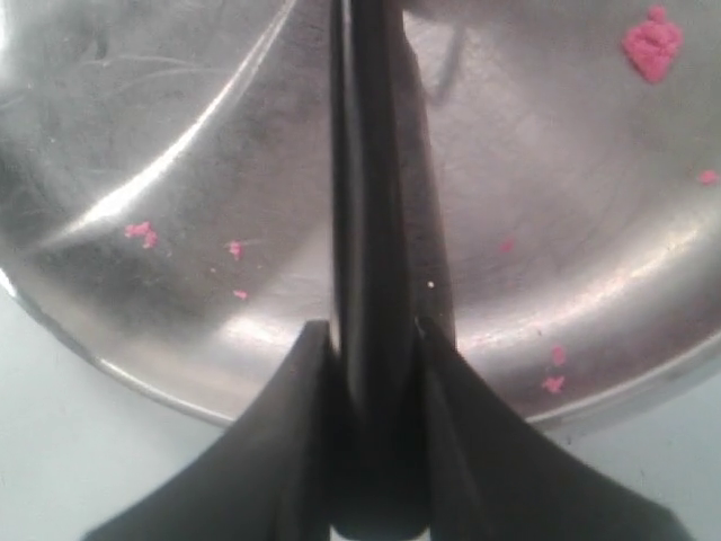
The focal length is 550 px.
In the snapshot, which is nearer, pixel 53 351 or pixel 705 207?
pixel 705 207

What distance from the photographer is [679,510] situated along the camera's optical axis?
5.02 inches

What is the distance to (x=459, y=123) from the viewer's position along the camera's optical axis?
5.35 inches

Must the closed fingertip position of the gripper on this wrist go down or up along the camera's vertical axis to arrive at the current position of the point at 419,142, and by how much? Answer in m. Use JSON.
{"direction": "up", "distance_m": 0.058}

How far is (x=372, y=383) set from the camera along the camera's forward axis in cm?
9.6

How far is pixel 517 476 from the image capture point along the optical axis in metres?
0.07

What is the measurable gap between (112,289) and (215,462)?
7.9 cm

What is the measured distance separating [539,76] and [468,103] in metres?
0.02

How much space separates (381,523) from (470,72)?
0.10 metres

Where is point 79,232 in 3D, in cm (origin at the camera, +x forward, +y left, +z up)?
(14.6, 7.3, 0.2)

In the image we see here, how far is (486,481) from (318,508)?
38mm

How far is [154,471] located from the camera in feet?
0.49

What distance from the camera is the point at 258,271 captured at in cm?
14.2

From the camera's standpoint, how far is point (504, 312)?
0.13 m

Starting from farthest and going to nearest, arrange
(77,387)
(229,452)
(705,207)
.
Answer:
(77,387), (705,207), (229,452)

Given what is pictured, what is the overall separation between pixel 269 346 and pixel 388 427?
51 millimetres

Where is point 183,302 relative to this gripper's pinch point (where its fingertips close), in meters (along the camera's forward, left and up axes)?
(0.023, 0.046, 0.018)

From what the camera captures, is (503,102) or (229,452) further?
(503,102)

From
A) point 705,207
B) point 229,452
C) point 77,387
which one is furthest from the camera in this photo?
point 77,387

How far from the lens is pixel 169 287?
144mm

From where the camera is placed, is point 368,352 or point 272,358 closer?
point 368,352

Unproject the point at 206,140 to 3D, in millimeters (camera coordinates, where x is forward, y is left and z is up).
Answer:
(146, 40, 26)

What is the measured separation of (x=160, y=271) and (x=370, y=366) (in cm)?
7.3

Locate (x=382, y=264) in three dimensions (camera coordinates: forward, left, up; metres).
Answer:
(0.102, -0.004, -0.004)

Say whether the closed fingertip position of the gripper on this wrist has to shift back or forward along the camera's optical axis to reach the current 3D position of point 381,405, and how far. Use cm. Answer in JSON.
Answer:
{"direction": "back", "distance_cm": 2.4}

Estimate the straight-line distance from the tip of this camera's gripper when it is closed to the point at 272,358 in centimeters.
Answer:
2.9

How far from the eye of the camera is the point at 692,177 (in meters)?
0.12
